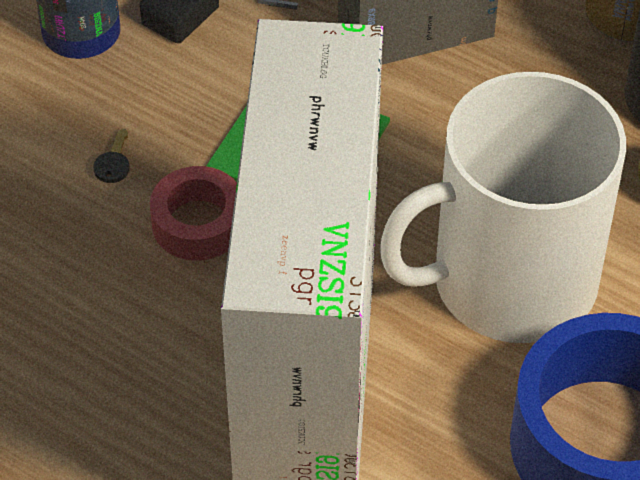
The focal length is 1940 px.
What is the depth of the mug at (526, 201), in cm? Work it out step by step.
True size ≈ 14.3 cm
Opposite edges: (457, 318), (593, 91)
Size in pixels = sqrt((593 - 457)^2 + (318 - 91)^2) = 265 px
Distance from the camera = focal length * true size / size in pixels = 1940 * 14.3 / 265 = 104.7 cm
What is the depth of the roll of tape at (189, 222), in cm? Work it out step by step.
True size ≈ 5.4 cm
Opposite edges: (185, 259), (196, 166)
Size in pixels = sqrt((196 - 185)^2 + (259 - 166)^2) = 94 px
Distance from the camera = focal length * true size / size in pixels = 1940 * 5.4 / 94 = 111.4 cm
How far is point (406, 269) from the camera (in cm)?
99.8
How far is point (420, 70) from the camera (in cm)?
113.6
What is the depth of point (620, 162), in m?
0.947
